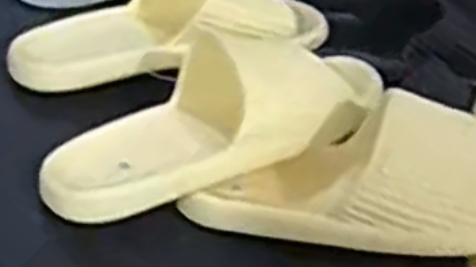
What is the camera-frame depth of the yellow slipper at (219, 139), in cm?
67.3
